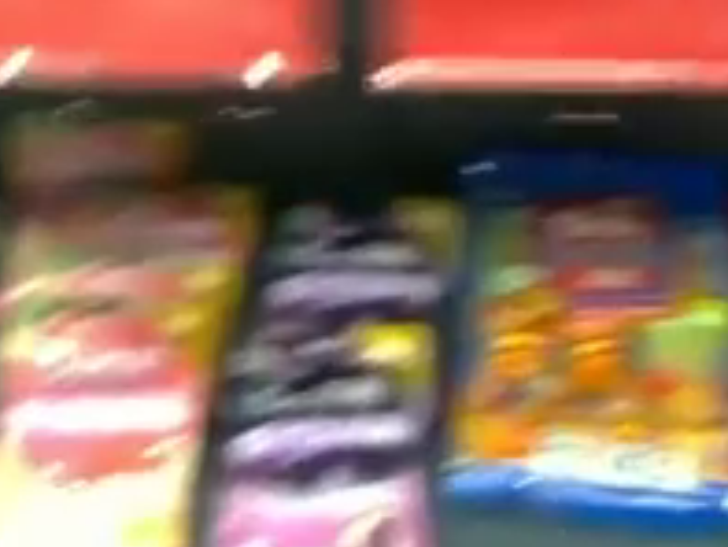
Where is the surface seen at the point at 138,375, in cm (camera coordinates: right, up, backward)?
(-12.1, -5.2, -64.7)

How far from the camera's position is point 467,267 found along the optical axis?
69.0 centimetres

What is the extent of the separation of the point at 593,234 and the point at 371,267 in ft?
0.419

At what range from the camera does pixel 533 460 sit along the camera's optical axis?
24.57 inches

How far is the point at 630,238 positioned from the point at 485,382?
128 mm

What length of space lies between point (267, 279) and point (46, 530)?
185mm

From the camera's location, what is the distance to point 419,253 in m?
0.711

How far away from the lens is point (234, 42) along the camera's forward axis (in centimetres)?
31.2

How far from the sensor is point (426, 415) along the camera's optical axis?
0.656 meters

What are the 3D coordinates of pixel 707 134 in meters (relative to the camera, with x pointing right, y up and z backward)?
(0.205, 0.085, -0.737)

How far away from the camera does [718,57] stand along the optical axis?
306mm

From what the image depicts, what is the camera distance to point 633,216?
70.8 centimetres

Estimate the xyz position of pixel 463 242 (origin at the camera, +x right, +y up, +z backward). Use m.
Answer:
(0.056, 0.020, -0.707)

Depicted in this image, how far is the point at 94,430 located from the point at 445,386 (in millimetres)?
187

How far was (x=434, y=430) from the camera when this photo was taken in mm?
655

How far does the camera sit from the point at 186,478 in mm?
630
